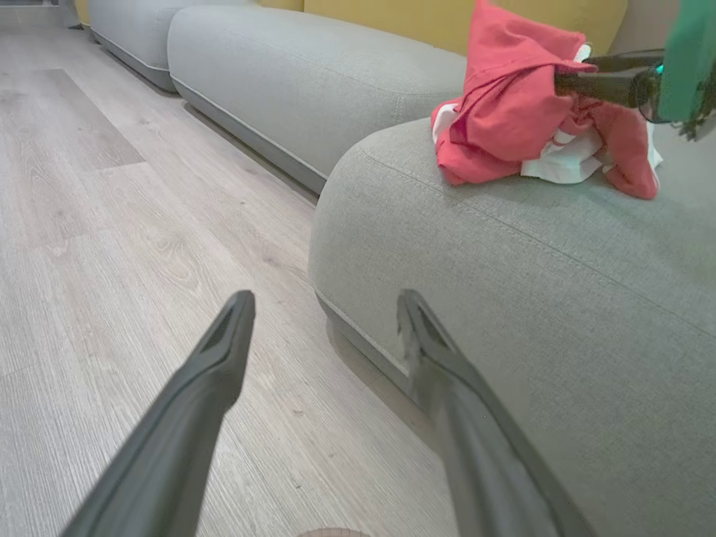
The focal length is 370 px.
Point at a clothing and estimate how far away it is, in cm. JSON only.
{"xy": [514, 129], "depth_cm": 32.2}
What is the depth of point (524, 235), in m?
0.331
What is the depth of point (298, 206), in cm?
97.7
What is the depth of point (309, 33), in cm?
98.1
